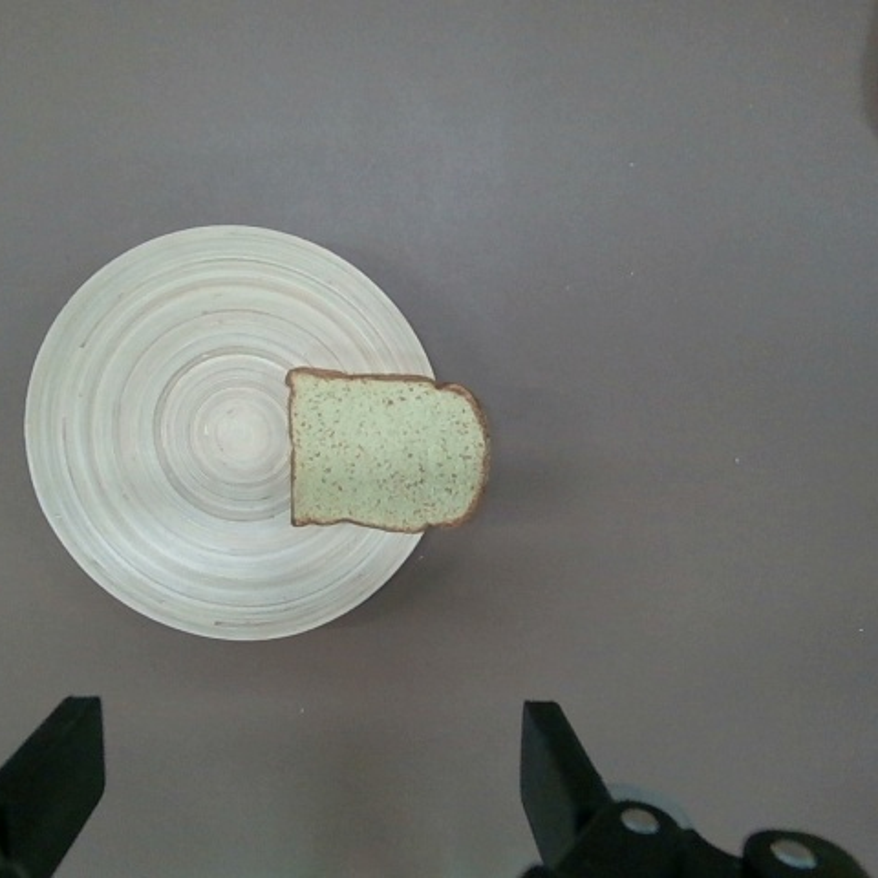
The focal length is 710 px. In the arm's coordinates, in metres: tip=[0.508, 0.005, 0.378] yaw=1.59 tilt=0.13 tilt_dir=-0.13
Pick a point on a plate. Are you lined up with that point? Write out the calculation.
Plate: at (158, 434)
Going straight down, the gripper lands at: (355, 432)
Error right in the picture: about -0.148 m
Error up in the picture: about -0.006 m
Picture right, in the arm's axes = (cos(yaw), sin(yaw)) = (cos(1.59), sin(1.59)) = (-0.019, 1.000)
Picture up, in the arm's axes = (-sin(yaw), cos(yaw)) = (-1.000, -0.019)
Move = error right * picture right + error up * picture up = -0.148 * (-0.019, 1.000) + (-0.006) * (-1.000, -0.019) = (0.009, -0.148) m
Goal = tip + move = (0.508, 0.005) + (0.009, -0.148) = (0.517, -0.143) m
Length of the move = sqrt(0.009^2 + (-0.148)^2) = 0.148 m
Lined up (within 0.02 m)? 0.148 >= 0.02, so no
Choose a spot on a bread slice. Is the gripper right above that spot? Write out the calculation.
Bread slice: at (388, 449)
Going straight down, the gripper lands at: (355, 432)
Error right in the picture: about 0.024 m
Error up in the picture: about -0.011 m
Picture right, in the arm's axes = (cos(yaw), sin(yaw)) = (cos(1.59), sin(1.59)) = (-0.019, 1.000)
Picture up, in the arm's axes = (-sin(yaw), cos(yaw)) = (-1.000, -0.019)
Move = error right * picture right + error up * picture up = 0.024 * (-0.019, 1.000) + (-0.011) * (-1.000, -0.019) = (0.011, 0.024) m
Goal = tip + move = (0.508, 0.005) + (0.011, 0.024) = (0.519, 0.029) m
Length of the move = sqrt(0.011^2 + 0.024^2) = 0.026 m
Lined up (within 0.02 m)? 0.026 >= 0.02, so no
